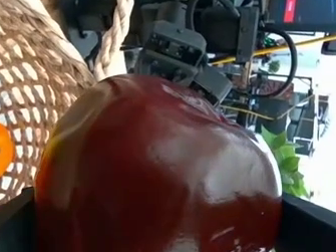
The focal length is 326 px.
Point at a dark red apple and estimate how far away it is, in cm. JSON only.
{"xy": [154, 204], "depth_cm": 7.7}
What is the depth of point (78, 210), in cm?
8.0
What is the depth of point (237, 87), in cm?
500.0
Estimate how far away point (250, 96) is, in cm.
474.1
